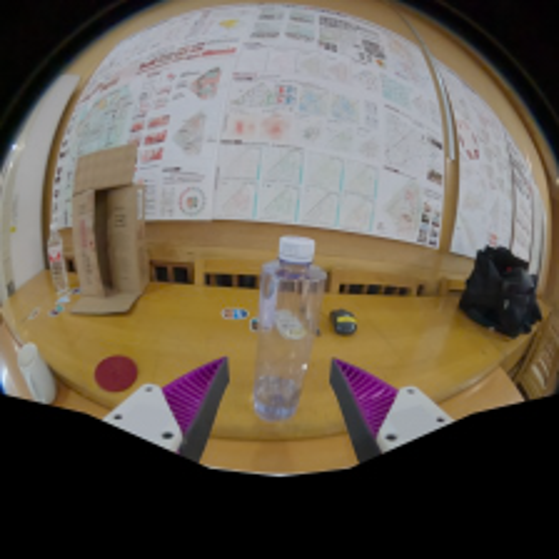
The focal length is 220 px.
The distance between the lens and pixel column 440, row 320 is 21.5 inches.
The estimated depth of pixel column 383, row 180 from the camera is 23.5 inches.
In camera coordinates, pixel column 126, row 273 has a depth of 18.9 inches.
